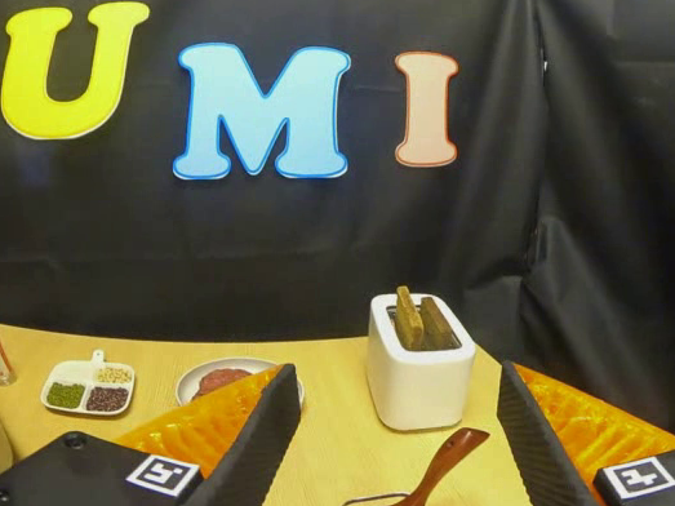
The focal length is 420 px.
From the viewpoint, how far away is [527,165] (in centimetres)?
94.5

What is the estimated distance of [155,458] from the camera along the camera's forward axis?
79 millimetres

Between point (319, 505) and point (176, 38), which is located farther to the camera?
point (176, 38)

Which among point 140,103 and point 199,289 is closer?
point 140,103

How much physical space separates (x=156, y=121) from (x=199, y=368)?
51.1 centimetres

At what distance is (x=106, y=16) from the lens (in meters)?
0.60

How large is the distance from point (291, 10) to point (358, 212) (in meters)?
0.51

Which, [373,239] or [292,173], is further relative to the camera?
[373,239]

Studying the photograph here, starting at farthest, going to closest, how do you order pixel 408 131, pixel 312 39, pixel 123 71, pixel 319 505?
1. pixel 408 131
2. pixel 312 39
3. pixel 123 71
4. pixel 319 505

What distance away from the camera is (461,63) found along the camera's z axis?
34.29 inches

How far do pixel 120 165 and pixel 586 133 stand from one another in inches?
40.95

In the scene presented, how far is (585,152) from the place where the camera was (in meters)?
0.84

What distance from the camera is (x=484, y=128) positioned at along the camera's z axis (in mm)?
919

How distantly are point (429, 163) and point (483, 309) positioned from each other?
443 millimetres

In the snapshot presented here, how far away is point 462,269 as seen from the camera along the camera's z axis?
1007mm

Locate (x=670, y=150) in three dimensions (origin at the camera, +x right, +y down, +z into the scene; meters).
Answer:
(0.688, -0.222, 0.633)

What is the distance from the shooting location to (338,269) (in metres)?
0.91

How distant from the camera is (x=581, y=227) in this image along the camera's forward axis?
2.853ft

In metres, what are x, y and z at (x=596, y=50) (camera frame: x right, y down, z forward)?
(0.626, -0.551, 0.754)

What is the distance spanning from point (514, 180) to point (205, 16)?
0.84m

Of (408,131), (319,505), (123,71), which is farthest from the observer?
(408,131)

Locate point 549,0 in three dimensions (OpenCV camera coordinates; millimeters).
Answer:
(578, -800, 850)

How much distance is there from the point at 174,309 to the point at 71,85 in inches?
21.77
